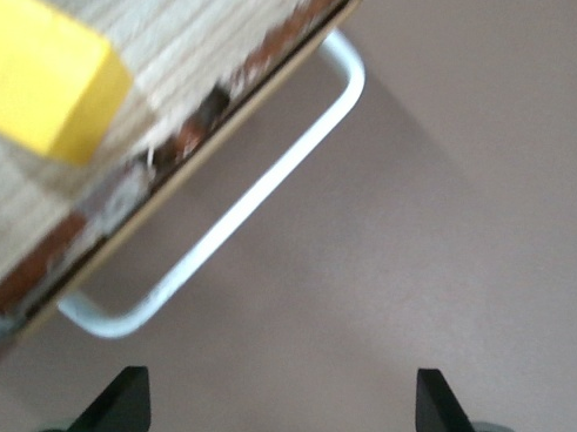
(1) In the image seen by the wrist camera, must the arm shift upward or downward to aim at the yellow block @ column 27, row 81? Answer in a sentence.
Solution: Camera frame says up.
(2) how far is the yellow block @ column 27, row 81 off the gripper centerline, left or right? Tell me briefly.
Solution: Estimate: 3.6 inches to the left.
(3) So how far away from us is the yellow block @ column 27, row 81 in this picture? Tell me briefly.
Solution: About 6.4 inches.
